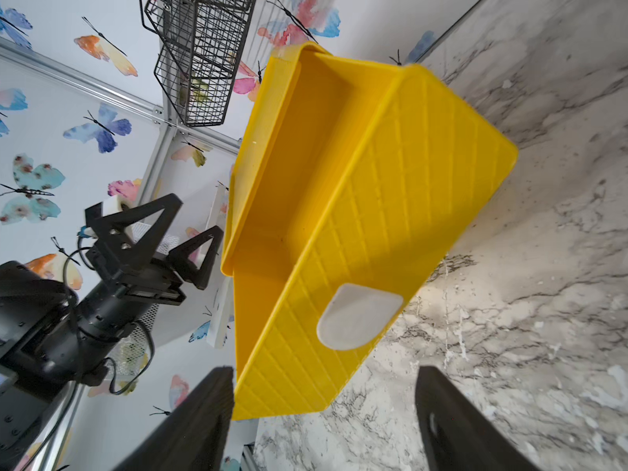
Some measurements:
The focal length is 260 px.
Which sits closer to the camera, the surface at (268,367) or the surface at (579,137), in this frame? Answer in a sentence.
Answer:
Pretty sure it's the surface at (268,367).
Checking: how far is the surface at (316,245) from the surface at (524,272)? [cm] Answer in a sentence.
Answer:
My estimate is 21.8 cm.
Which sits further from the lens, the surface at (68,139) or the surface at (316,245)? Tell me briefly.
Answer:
The surface at (68,139), by depth.
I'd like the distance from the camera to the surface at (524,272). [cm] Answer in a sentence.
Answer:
It's roughly 22.5 cm from the lens.
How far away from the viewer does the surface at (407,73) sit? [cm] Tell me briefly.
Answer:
About 7.7 cm from the camera.
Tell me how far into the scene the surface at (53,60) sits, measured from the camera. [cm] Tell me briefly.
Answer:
59.3 cm.
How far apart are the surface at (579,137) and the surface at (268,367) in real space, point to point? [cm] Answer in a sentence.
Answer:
I'd say 29.0 cm.
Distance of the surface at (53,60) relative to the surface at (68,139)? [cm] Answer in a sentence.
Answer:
The distance is about 15.9 cm.
